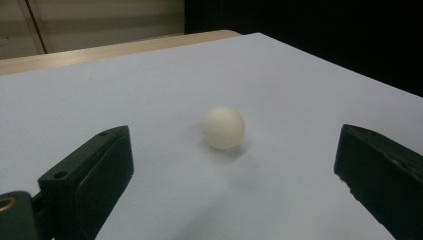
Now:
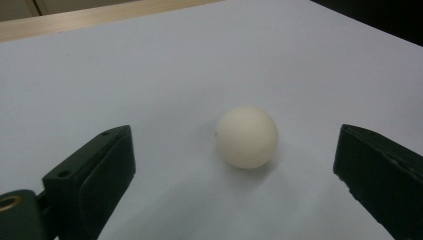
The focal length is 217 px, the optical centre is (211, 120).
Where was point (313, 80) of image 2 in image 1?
[278, 97]
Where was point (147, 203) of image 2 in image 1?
[154, 172]
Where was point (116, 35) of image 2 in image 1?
[126, 65]
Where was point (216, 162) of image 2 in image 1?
[203, 148]
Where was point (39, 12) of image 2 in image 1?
[45, 51]
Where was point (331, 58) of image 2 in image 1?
[294, 82]
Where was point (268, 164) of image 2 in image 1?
[240, 148]
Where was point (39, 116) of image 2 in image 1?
[73, 118]
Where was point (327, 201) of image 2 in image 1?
[282, 172]
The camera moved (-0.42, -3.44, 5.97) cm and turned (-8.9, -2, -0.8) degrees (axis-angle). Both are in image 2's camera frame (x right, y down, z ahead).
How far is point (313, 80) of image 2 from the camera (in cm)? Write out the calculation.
Same point in image 1: (278, 97)
Lens distortion: small
Without the rotation = (278, 97) rotated by (8.9, 2, 0.8) degrees = (289, 63)
Parallax in x = 289 - 313 = -24 px
Pixels from centre = 289 - 211 = 78 px
Depth = (focal length * move right - pixels from centre * move ahead) / parallax = (217 * (-0.42) - 78 * 5.97) / (-24) = (-91.14 - 465.66) / (-24) = -556.8 / (-24) = 23.2 cm
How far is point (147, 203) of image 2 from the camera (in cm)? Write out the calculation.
Same point in image 1: (154, 172)
Lens distortion: small
Without the rotation = (154, 172) rotated by (8.9, 2, 0.8) degrees = (163, 136)
Parallax in y = 136 - 203 = -67 px
Pixels from centre = 136 - 120 = 16 px
Depth = (focal length * move down - pixels from centre * move ahead) / parallax = (217 * (-3.44) - 16 * 5.97) / (-67) = (-746.48 - 95.52) / (-67) = -842 / (-67) = 12.6 cm
